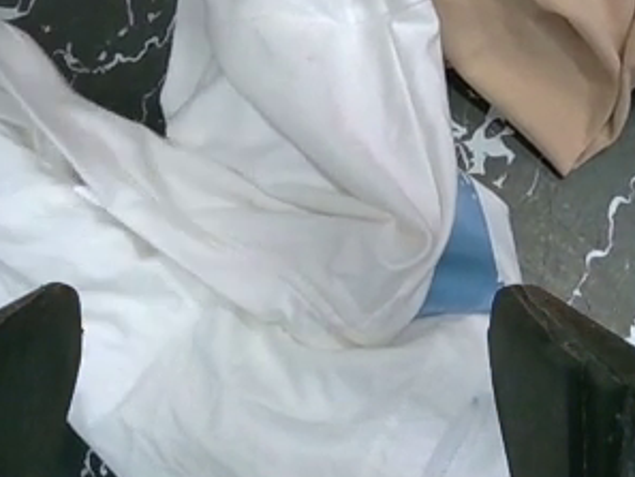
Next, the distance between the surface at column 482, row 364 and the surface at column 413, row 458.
It comes to 0.04 m.
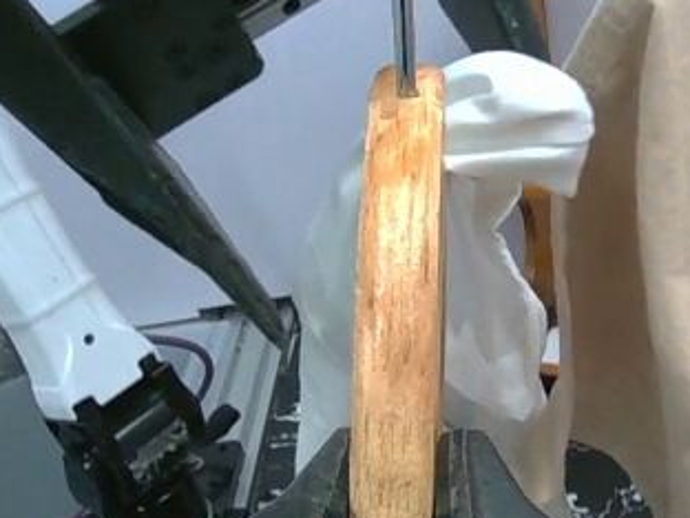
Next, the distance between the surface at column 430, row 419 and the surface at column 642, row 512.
It comes to 0.49 m.
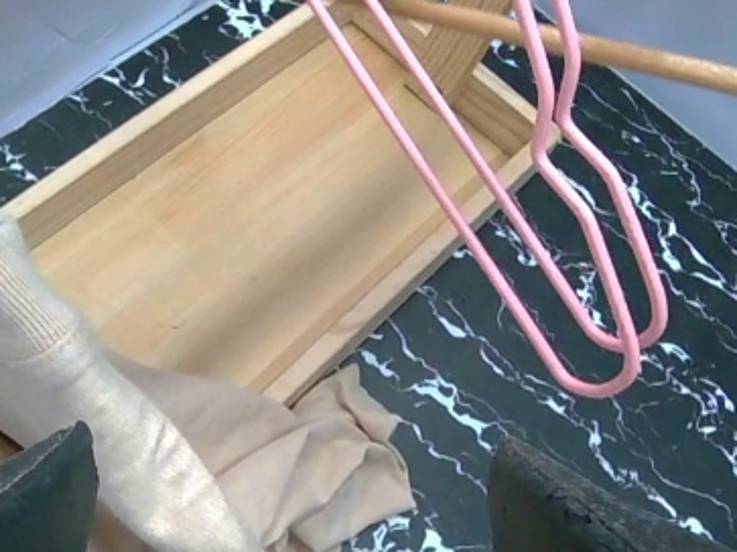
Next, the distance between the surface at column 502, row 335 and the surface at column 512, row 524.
It comes to 0.53 m.
